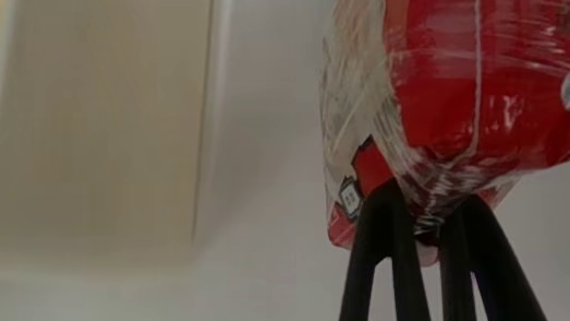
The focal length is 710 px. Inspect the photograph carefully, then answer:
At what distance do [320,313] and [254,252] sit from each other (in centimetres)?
2.7

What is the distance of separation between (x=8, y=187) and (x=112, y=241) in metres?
0.04

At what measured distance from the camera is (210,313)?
8.23 inches

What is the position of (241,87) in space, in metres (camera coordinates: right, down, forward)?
(-0.012, -0.022, 0.223)

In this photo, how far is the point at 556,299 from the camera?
0.625ft

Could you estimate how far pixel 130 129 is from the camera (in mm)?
164

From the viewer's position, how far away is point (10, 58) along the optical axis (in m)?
0.12

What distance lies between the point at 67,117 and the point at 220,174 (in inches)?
3.44

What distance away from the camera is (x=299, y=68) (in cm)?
22.0

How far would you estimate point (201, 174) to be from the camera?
0.22 meters

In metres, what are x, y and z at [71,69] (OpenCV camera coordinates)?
(-0.038, -0.016, 0.136)

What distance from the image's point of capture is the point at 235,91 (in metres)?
0.22

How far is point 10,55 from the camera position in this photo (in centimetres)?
11.6

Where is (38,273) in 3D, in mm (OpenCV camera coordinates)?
(-46, 22, 138)

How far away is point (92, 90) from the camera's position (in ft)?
0.47
